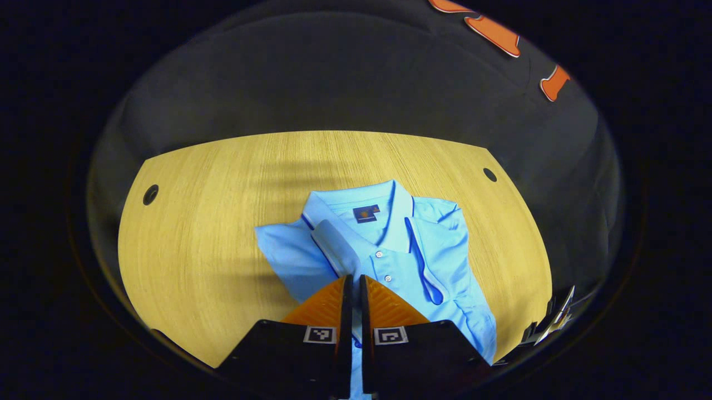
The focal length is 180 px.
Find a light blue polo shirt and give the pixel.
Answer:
(389, 261)

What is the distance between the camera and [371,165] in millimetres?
336

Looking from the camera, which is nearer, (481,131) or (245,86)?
(245,86)

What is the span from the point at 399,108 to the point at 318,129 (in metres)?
0.188

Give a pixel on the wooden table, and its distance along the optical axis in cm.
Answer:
(212, 223), 20.7 cm

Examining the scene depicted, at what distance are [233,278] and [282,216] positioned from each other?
4.91 inches

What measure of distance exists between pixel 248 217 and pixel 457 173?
452 millimetres

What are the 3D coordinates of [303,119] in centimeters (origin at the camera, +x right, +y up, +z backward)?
(-10.9, 19.7, -32.2)

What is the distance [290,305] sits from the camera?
17.2 cm

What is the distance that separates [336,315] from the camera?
81 mm

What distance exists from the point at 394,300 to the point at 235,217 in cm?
24.5

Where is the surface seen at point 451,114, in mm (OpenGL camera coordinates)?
(239, 251, -344)

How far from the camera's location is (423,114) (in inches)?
13.77

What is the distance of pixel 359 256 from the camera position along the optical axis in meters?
0.213

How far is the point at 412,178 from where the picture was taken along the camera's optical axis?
33.8 centimetres

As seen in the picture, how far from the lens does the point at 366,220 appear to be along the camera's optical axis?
25.2 centimetres

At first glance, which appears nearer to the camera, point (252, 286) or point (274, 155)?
point (252, 286)

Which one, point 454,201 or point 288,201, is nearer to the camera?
point 288,201

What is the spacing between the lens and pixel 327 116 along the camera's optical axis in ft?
1.080
